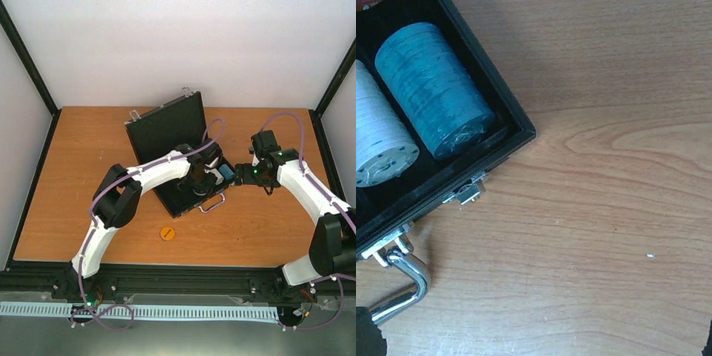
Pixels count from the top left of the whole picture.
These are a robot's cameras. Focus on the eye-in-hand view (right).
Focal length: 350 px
### Compute the left/right, up/down and forward/back components of the move to the latch seen at <463, 191>, in the hand frame.
A: right 1.6 inches; up 0.1 inches; forward 3.5 inches
B: left 1.6 inches; up 0.1 inches; forward 3.5 inches
B

